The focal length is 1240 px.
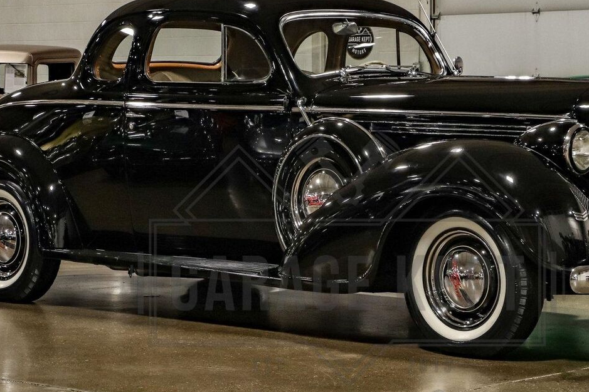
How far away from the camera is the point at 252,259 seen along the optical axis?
270 inches

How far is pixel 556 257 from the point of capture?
18.2ft

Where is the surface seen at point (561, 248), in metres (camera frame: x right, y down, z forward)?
(1.20, 0.24, 5.54)

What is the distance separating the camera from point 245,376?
18.3 feet

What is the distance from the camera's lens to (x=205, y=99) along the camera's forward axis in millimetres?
7017

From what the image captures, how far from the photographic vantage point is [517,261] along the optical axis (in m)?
5.61

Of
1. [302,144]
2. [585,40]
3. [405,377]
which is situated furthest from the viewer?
[585,40]

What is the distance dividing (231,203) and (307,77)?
82 cm

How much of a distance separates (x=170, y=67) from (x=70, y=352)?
208 cm

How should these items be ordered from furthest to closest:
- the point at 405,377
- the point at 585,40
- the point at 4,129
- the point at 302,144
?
the point at 585,40 → the point at 4,129 → the point at 302,144 → the point at 405,377

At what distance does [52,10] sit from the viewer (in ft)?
70.4

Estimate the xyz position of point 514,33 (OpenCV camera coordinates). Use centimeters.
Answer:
(304, -225, 1700)

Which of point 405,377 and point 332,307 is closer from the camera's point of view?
point 405,377

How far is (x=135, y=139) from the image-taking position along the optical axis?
7252 millimetres

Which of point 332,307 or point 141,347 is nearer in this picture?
point 141,347

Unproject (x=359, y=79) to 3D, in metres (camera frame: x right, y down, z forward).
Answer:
(0.37, -0.66, 7.01)

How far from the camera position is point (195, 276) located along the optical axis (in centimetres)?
688

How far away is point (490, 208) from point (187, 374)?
1.57 m

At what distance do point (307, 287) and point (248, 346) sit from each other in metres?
0.43

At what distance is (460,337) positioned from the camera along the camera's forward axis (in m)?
5.92

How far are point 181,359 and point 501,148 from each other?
1.84 meters

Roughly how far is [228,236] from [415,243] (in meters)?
1.34

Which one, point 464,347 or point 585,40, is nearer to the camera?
point 464,347
